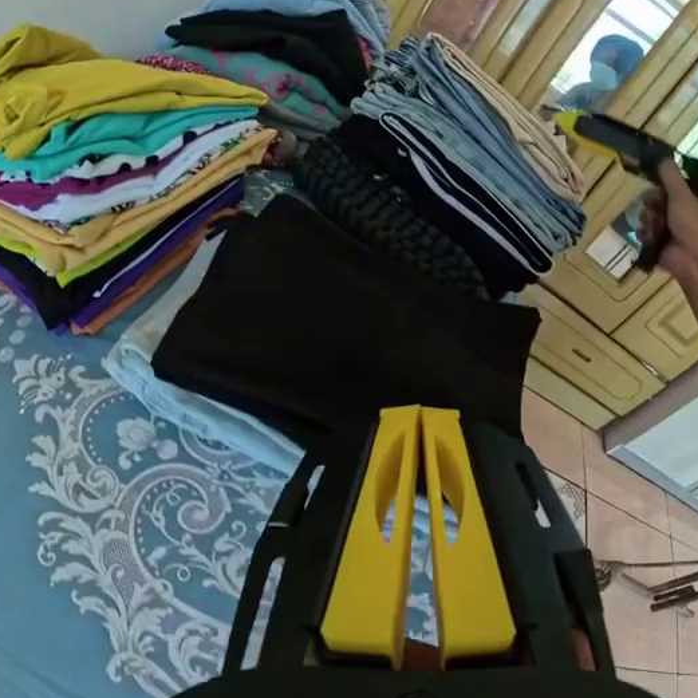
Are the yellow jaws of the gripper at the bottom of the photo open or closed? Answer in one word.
Closed

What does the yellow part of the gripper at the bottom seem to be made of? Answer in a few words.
Yellow plastic

Give the depth of the beige pants at x=519, y=118 relative to the camera. No need to be exact.
56 cm.

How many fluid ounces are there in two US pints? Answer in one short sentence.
There are 32 US fluid ounces in two US pints.

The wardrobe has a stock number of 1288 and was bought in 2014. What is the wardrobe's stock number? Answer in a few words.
Stock number 1288

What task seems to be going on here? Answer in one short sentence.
Clothes are being folded and stacked into piles.

